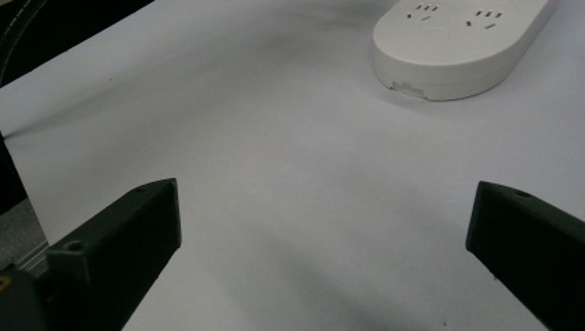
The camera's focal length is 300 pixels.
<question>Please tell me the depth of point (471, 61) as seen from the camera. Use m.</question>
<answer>0.184 m</answer>
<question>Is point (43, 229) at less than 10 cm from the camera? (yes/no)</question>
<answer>no</answer>
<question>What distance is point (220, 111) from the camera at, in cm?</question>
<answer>27.3 cm</answer>
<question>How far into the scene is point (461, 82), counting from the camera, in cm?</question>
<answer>19.5 cm</answer>
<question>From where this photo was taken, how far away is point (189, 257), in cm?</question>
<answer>18.5 cm</answer>
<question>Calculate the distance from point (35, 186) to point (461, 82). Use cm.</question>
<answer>36.7 cm</answer>
